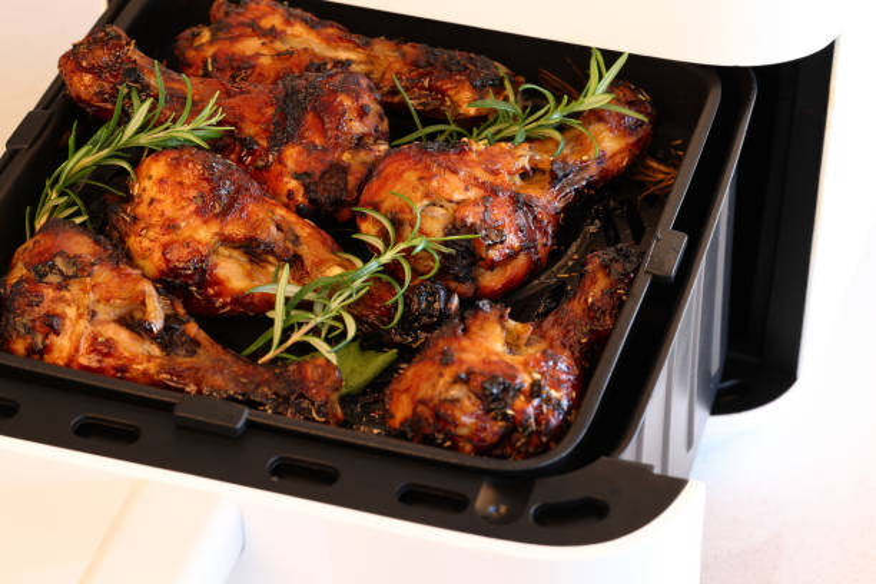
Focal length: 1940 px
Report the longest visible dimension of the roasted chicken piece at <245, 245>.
Around 123 millimeters long.
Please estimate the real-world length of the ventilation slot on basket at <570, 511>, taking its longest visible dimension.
About 24 millimeters, I think.
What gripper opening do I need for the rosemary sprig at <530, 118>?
About 31 millimeters.
